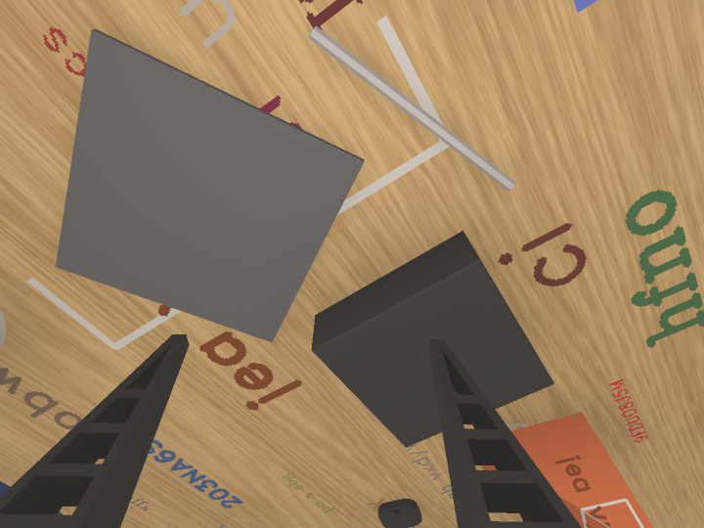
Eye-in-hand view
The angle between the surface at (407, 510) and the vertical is 89 degrees.
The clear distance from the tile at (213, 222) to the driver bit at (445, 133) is 1.8 cm.
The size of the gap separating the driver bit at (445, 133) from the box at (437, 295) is 1.8 cm.
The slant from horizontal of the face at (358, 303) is 90 degrees.
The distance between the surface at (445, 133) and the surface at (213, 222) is 7.6 cm.
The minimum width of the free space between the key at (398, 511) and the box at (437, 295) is 7.0 cm.
